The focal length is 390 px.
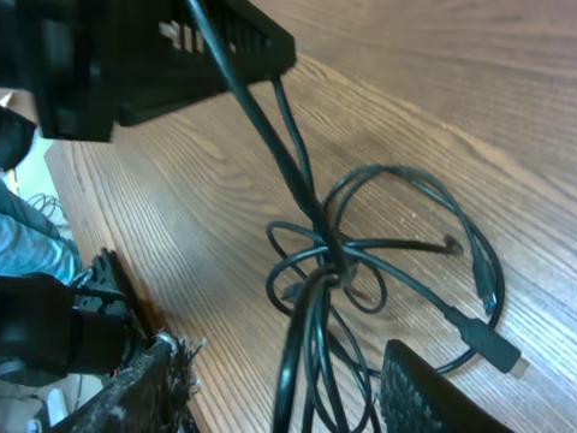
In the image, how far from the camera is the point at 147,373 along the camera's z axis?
73mm

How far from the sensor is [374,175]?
1.219 ft

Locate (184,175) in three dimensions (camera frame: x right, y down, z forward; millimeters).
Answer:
(-140, -56, 528)

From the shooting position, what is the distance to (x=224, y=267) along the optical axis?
1.407ft

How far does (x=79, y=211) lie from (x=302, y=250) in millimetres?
444

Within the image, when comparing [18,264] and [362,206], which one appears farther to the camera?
[18,264]

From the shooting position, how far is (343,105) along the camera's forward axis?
42.4 centimetres

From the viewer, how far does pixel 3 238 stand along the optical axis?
1.14 metres

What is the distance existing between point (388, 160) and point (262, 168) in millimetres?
151

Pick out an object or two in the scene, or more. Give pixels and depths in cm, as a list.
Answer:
- plug (486, 343): 27.0 cm

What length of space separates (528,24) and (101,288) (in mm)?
529

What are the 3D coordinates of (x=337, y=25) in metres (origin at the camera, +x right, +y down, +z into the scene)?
(0.060, -0.234, 0.476)

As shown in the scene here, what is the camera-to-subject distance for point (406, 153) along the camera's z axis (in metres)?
0.36

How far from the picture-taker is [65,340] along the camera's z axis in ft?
1.13

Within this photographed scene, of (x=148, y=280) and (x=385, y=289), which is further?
(x=148, y=280)

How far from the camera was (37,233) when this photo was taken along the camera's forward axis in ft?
4.02

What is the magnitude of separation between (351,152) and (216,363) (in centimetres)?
25.1

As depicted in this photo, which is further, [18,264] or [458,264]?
[18,264]
